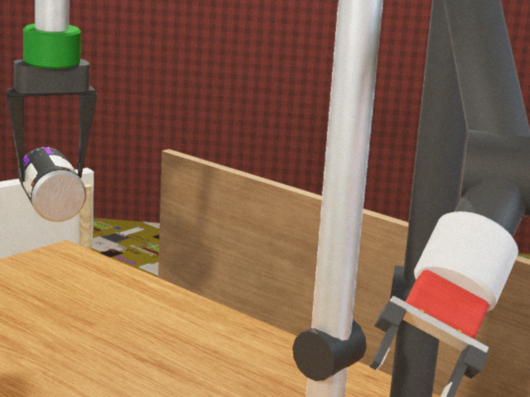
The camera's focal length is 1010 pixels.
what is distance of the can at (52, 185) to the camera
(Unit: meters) 1.34 meters
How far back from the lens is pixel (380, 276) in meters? 1.77 meters
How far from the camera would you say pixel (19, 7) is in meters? 4.08 meters
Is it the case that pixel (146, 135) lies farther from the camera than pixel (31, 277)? Yes
